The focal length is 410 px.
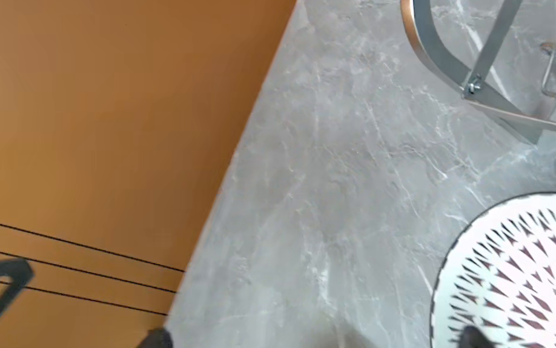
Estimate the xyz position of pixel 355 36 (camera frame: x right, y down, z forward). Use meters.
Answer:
(0.099, -0.164, 0.491)

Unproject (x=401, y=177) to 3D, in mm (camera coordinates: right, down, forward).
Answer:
(110, 1, 355)

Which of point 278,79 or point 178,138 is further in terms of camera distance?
point 178,138

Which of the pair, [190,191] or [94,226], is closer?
[94,226]

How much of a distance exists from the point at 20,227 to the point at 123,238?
142 mm

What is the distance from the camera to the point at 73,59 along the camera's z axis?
629mm

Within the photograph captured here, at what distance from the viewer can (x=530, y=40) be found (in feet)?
0.917

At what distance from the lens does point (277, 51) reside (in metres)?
0.757

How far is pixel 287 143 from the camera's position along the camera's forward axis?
56.0 centimetres

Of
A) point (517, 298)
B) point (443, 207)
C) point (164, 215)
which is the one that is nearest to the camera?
point (517, 298)

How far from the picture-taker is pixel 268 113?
64.9 cm

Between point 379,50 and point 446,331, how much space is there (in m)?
0.306

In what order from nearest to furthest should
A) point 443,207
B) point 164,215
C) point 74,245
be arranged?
point 443,207
point 74,245
point 164,215

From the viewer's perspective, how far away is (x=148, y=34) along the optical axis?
66.3 cm

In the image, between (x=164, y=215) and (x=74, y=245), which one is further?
(x=164, y=215)

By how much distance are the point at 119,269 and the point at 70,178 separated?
161 millimetres

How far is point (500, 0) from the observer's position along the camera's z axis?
314mm

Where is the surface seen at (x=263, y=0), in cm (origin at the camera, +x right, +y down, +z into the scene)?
(-2.5, -30.2, 73.0)

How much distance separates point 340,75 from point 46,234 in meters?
0.495

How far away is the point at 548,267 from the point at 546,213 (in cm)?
3.8

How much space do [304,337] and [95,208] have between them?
430mm

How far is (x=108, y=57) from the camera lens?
64.7 cm

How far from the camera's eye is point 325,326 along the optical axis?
383 mm
